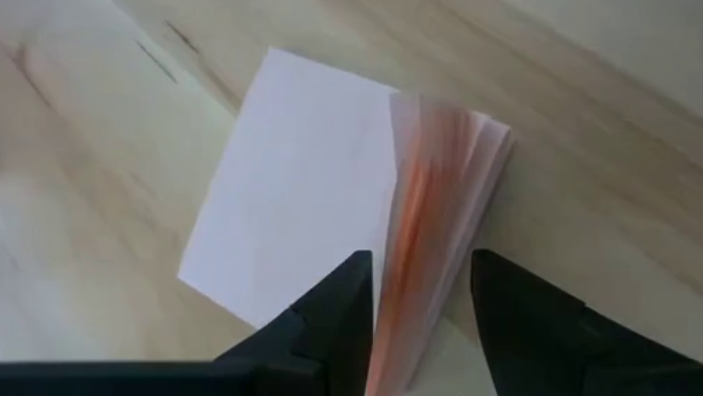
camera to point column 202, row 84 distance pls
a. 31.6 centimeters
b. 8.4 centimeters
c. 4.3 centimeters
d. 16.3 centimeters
d. 16.3 centimeters
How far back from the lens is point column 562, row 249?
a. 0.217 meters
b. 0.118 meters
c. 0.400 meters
b. 0.118 meters
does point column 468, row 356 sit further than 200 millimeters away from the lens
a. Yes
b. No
b. No
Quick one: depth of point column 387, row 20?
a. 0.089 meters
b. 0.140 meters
b. 0.140 meters
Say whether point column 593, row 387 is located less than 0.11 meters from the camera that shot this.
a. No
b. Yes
b. Yes
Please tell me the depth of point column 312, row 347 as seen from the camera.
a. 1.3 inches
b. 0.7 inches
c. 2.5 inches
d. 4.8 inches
c. 2.5 inches
